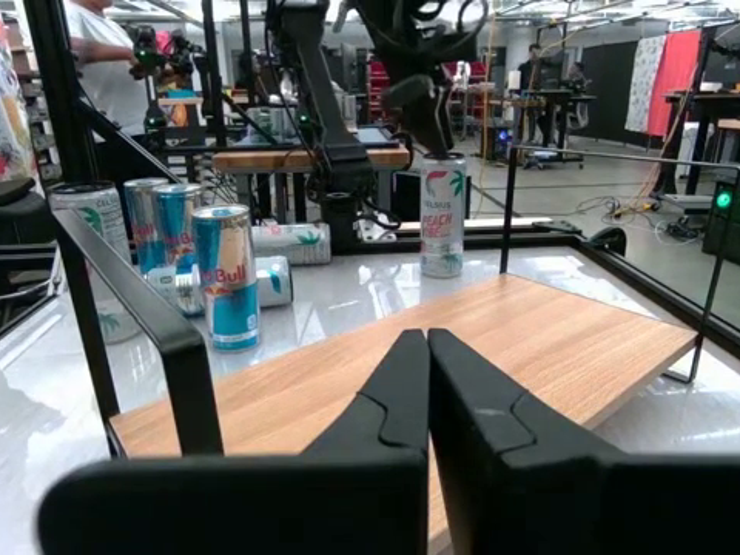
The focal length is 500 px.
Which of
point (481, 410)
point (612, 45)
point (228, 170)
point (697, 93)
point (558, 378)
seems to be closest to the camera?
point (481, 410)

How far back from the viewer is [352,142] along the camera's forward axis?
72.2cm

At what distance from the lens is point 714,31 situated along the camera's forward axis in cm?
337.0

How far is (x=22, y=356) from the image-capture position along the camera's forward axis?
461 millimetres

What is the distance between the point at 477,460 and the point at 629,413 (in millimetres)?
353

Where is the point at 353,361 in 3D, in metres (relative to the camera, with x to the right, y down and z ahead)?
(-0.012, 0.062, 0.375)

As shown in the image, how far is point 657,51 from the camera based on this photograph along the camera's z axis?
3628 millimetres

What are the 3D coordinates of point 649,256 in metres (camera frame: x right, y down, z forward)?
(1.748, -0.130, 3.123)

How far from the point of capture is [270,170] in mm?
2041

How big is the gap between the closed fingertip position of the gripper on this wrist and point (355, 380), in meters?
0.254

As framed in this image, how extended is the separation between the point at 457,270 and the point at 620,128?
3911 millimetres

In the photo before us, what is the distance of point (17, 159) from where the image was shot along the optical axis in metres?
3.572

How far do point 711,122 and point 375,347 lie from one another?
405.7cm

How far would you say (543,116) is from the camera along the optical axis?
405.1 centimetres

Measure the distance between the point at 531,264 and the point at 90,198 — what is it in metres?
0.537

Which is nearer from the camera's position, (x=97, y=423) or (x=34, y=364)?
(x=97, y=423)

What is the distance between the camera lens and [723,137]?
11.412 ft

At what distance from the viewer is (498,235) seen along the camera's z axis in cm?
80.7

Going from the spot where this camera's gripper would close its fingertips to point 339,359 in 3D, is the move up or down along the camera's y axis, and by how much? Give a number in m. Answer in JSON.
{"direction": "down", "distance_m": 0.042}

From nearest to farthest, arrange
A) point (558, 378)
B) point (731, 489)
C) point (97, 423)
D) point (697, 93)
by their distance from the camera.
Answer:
point (731, 489) < point (558, 378) < point (97, 423) < point (697, 93)

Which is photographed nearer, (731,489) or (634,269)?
(731,489)

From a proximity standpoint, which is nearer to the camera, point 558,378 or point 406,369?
point 406,369

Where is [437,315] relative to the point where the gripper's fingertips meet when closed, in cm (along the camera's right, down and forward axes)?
(4.5, 1.3, 31.7)

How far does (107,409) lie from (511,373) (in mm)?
268

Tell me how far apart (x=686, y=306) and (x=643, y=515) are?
22.61 inches

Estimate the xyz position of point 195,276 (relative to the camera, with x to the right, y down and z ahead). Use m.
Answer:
(-0.192, -0.001, 0.558)

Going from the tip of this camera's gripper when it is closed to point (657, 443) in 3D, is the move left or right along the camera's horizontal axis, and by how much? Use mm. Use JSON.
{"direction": "right", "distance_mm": 184}
